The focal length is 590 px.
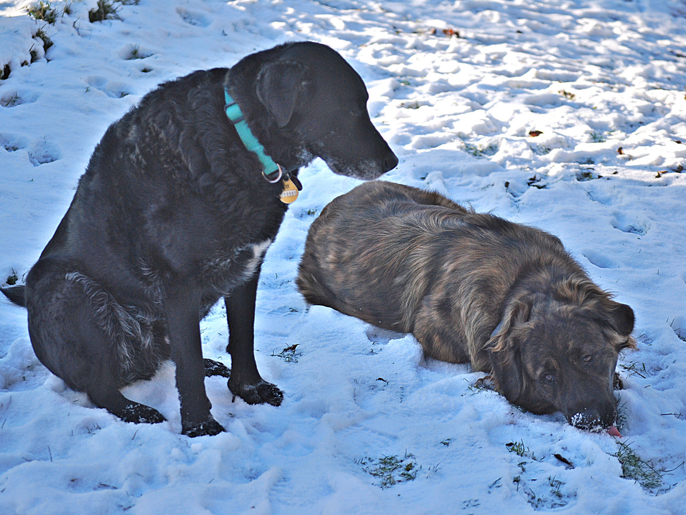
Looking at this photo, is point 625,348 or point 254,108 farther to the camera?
point 625,348

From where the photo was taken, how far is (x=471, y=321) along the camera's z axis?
355 cm

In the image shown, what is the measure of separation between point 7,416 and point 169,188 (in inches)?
51.6

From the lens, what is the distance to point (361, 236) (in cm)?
436

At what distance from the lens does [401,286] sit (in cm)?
406

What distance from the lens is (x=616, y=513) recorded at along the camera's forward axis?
2.39 m

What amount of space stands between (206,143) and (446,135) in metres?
4.26

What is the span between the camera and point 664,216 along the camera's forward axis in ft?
17.0

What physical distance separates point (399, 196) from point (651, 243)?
6.75 ft

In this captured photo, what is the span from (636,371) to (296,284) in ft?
7.83

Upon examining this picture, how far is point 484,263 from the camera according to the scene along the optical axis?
3668 millimetres

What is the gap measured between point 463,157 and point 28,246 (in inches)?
160

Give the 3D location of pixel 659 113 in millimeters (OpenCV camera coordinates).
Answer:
(3847, -1748, 7193)

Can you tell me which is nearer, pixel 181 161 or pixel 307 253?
pixel 181 161

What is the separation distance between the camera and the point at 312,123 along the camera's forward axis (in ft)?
8.89

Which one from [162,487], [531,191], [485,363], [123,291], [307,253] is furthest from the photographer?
[531,191]

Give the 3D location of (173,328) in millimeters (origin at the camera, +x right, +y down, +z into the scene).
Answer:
(-791, 330, 2748)

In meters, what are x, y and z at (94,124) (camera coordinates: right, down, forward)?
(-2.44, -1.31, 5.78)

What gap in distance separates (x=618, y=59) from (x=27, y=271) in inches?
331

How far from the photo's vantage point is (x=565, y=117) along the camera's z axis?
692 centimetres

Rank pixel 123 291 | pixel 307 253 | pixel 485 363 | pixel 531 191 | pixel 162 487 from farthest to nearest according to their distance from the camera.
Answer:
pixel 531 191 → pixel 307 253 → pixel 485 363 → pixel 123 291 → pixel 162 487

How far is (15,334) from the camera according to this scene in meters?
3.38

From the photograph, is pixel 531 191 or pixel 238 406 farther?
pixel 531 191
